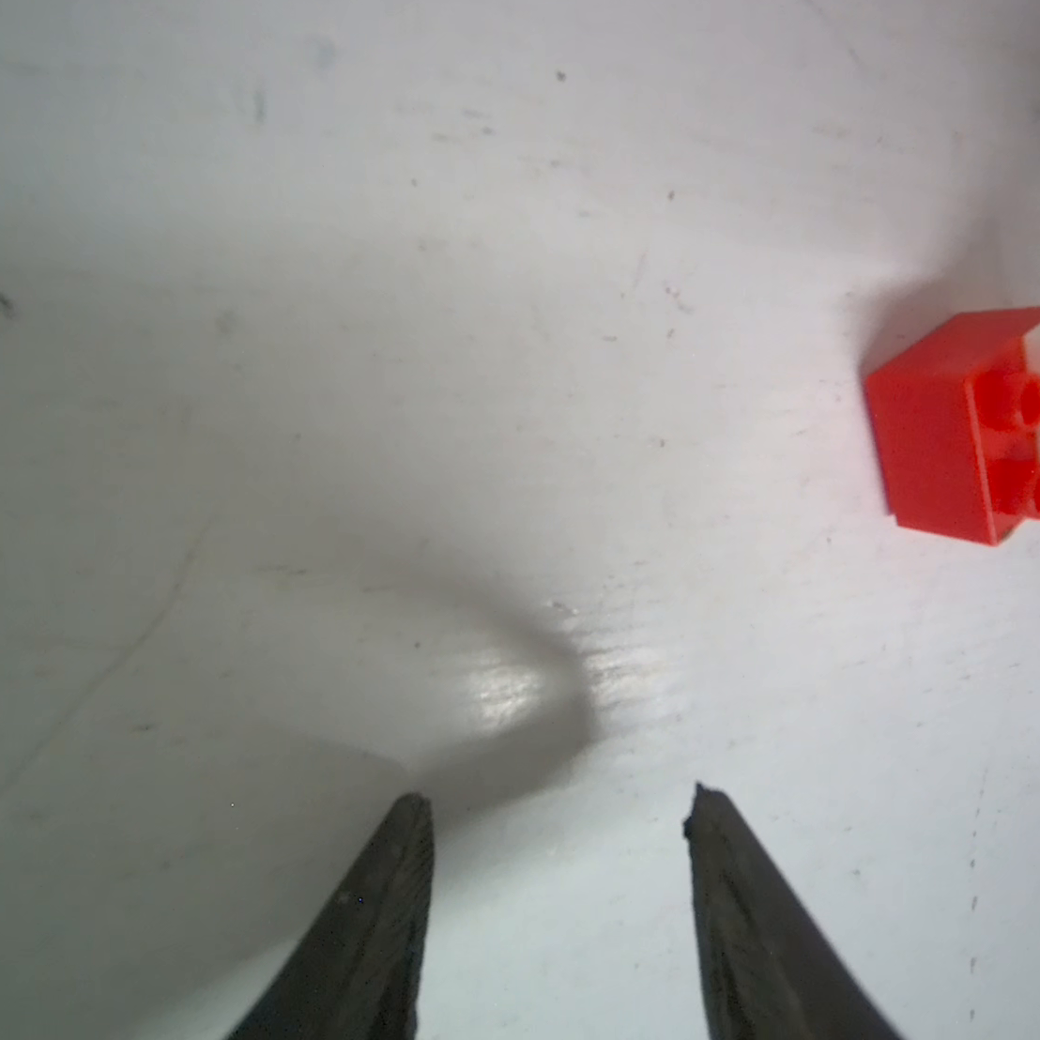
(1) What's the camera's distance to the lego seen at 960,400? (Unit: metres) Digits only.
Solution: 0.103
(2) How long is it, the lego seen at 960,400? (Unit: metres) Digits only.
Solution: 0.039
